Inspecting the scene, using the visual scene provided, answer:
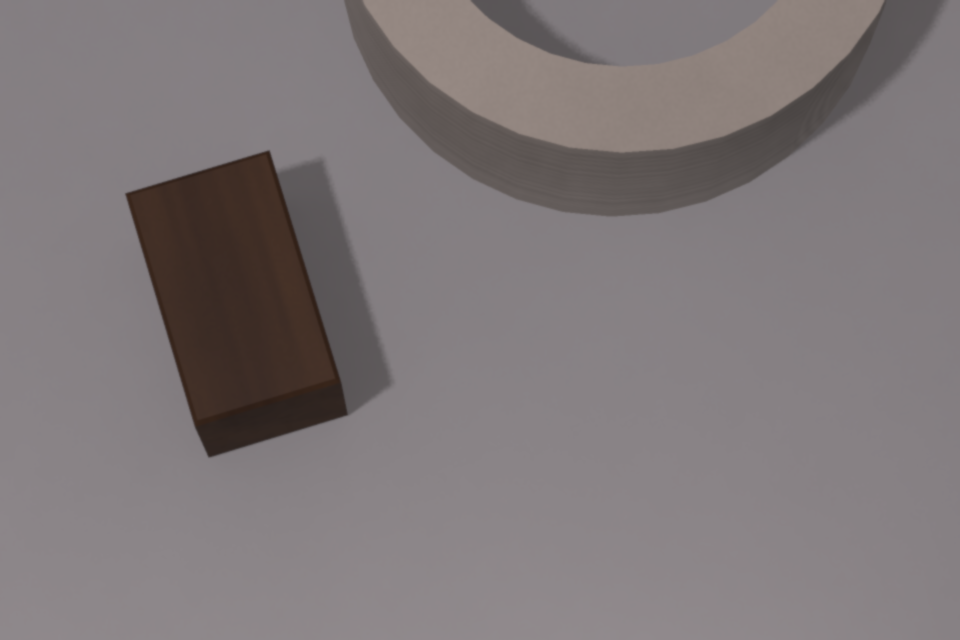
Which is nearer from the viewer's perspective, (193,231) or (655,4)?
(193,231)

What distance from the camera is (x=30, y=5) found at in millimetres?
662

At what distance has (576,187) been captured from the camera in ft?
2.079

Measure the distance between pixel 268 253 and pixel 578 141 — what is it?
0.200 feet

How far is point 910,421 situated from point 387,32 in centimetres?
12.8

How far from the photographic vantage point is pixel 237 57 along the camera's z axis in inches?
25.98

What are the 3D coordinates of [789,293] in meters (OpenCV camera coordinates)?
(0.060, -0.005, 0.650)

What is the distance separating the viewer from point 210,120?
0.657m

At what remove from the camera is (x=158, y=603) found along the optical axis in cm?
63.7

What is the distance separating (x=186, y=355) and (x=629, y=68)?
3.79 inches

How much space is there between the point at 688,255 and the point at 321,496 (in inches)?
3.36

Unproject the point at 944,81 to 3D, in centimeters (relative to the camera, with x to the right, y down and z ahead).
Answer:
(9.1, -4.7, 65.9)

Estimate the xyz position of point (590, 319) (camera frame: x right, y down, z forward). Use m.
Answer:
(0.021, 0.000, 0.649)

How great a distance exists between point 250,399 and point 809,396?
111 millimetres

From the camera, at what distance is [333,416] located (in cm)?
64.0

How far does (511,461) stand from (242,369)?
6.1 cm

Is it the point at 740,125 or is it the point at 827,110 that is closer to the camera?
the point at 740,125

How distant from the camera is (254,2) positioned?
66.2cm

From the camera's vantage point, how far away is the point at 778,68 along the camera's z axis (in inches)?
24.00

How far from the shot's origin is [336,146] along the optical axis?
0.656 metres
